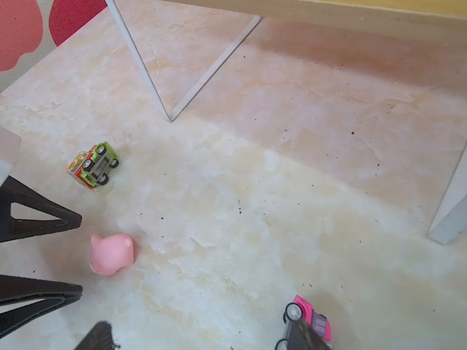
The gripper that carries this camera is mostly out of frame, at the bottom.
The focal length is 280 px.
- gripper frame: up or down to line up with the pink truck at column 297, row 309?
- Shift down.
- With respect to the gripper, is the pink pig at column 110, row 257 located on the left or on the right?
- That's left.
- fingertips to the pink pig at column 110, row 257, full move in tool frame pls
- The gripper should go 8.4cm to the left, 9.4cm down and 14.4cm forward.
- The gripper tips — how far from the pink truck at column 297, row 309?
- It measures 12.8cm.
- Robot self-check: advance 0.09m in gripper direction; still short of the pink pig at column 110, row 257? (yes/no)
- yes
